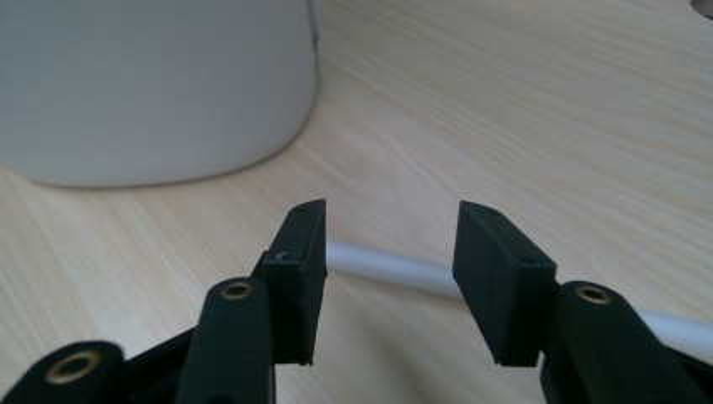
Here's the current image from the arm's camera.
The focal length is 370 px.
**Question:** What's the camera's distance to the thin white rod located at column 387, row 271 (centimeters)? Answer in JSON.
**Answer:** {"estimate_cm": 15}

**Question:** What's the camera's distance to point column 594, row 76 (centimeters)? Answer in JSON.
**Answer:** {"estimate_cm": 22}

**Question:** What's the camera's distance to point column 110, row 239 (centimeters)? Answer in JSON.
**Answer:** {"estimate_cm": 17}

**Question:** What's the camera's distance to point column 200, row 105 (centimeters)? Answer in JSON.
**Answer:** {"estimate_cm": 15}

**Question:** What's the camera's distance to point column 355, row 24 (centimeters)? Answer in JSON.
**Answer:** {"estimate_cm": 26}

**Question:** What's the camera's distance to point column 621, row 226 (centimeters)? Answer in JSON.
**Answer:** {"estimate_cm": 16}

